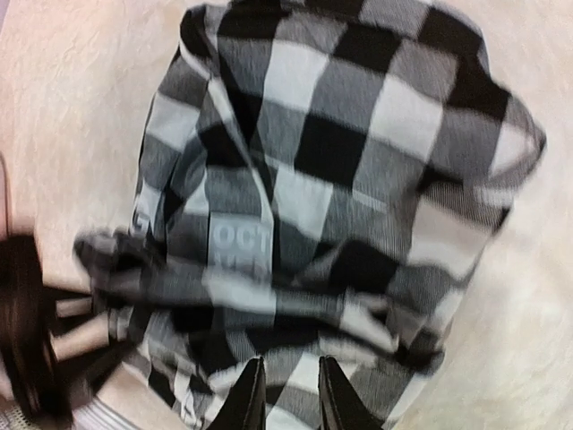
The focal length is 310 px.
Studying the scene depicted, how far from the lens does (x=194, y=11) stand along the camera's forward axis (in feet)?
0.551

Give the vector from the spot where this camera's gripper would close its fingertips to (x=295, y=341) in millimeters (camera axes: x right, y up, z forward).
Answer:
(3, -21, 73)

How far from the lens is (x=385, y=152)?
0.568 feet

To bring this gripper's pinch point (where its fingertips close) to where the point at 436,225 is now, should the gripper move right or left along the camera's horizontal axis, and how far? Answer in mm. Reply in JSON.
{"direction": "right", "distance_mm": 72}

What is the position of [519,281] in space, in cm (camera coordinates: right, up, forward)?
(15.5, -4.5, 16.1)

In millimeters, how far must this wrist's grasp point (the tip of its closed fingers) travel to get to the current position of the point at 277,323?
84

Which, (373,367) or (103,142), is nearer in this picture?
(373,367)

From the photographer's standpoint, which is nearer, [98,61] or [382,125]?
[382,125]

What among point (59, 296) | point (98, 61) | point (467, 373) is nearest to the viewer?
point (59, 296)

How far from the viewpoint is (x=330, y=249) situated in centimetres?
19.2

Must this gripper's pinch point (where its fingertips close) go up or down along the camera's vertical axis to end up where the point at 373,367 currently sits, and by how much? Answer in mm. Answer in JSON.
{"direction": "down", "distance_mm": 48}

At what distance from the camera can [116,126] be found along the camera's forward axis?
0.251 metres

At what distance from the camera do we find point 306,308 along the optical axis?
0.171 meters

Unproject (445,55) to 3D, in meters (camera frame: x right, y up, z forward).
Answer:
(0.091, 0.092, 0.145)

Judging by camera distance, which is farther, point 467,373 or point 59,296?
point 467,373

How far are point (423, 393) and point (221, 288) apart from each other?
172mm

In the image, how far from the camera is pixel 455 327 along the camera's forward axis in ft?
0.588

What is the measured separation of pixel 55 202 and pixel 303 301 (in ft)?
1.085

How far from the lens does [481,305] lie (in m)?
0.172

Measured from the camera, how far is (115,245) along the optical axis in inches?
7.31

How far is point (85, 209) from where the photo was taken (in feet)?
0.923

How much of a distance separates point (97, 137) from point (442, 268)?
1.044 feet

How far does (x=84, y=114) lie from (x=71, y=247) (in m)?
0.157

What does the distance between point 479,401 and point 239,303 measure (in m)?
0.204

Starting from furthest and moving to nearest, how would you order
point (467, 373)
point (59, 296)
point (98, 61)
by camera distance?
point (98, 61)
point (467, 373)
point (59, 296)

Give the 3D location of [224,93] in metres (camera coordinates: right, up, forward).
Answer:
(-0.039, 0.073, 0.174)

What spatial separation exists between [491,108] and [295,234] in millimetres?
144
